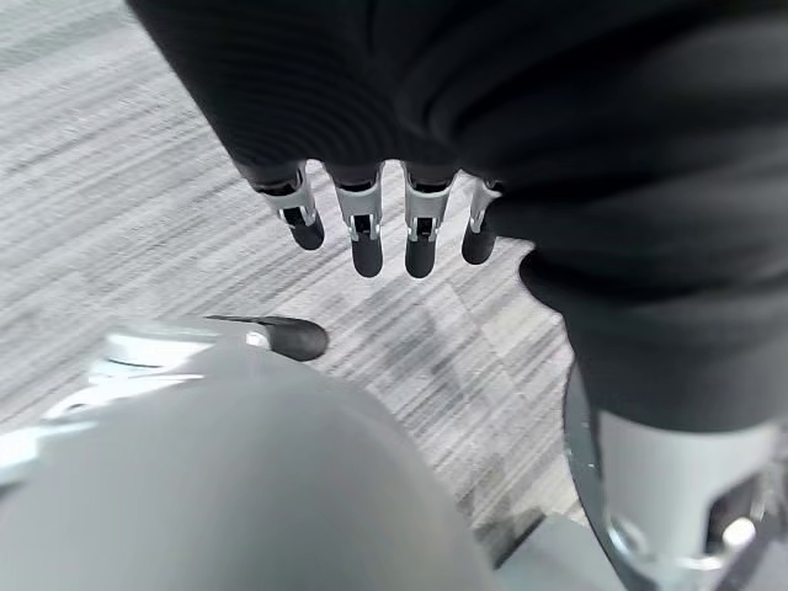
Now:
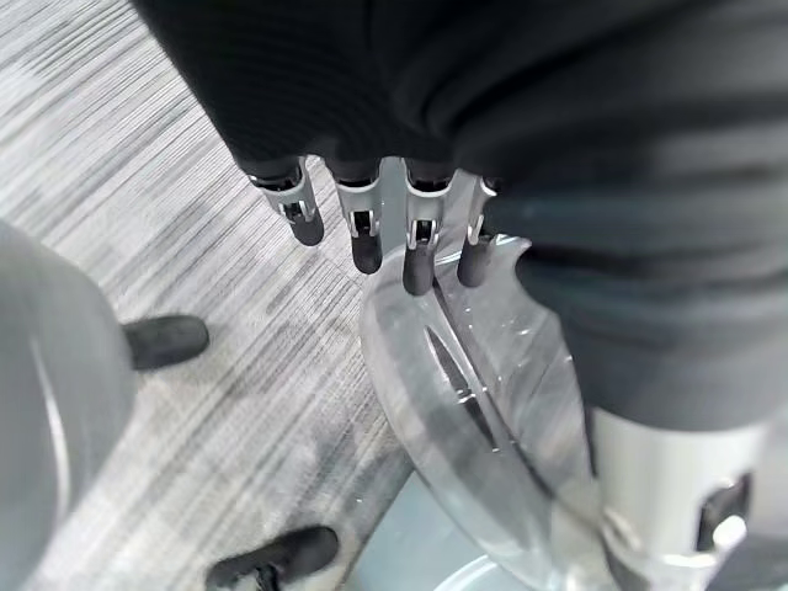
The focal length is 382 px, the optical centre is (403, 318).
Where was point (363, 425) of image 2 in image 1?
[483, 490]
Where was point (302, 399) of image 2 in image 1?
[442, 452]
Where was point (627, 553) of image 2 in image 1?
on the gripper
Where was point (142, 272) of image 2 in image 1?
[358, 320]
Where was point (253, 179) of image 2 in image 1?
on the gripper
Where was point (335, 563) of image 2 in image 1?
out of view
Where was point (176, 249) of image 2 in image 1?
[385, 307]
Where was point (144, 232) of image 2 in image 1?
[368, 288]
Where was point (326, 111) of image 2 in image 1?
on the gripper
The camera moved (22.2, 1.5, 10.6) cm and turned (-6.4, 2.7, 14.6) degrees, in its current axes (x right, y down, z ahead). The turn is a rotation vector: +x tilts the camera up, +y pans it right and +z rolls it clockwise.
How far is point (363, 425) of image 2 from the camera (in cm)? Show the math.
Same point in image 1: (483, 490)
Lens distortion: small
Corrected for the turn = (483, 490) rotated by (6.4, -2.7, -14.6) degrees = (495, 418)
Shift in x = 495 - 363 = 132 px
Pixels from centre = 495 - 403 = 92 px
Depth = (focal length * move right - pixels from centre * move ahead) / shift = (382 * 22.2 - 92 * 10.6) / 132 = (8480.4 - 975.2) / 132 = 7505.2 / 132 = 56.9 cm
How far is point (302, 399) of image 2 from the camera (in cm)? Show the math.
Same point in image 1: (442, 452)
Lens distortion: small
Corrected for the turn = (442, 452) rotated by (6.4, -2.7, -14.6) degrees = (449, 394)
Shift in x = 449 - 302 = 147 px
Pixels from centre = 449 - 403 = 46 px
Depth = (focal length * move right - pixels from centre * move ahead) / shift = (382 * 22.2 - 46 * 10.6) / 147 = (8480.4 - 487.6) / 147 = 7992.8 / 147 = 54.4 cm
